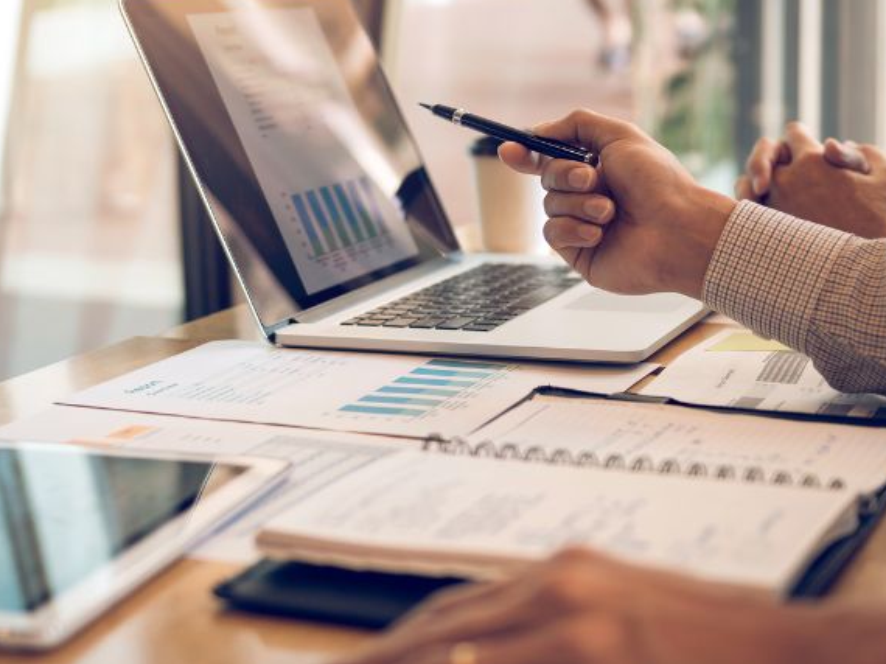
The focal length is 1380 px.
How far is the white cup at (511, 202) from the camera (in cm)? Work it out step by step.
Edges: (496, 141), (512, 254)
True size ≈ 12.9 cm
Size in the image = √((512 − 496)² + (254 − 141)²) = 114 px
Distance from the camera = focal length × true size ÷ size in the image = 1380 × 12.9 ÷ 114 = 156.2 cm
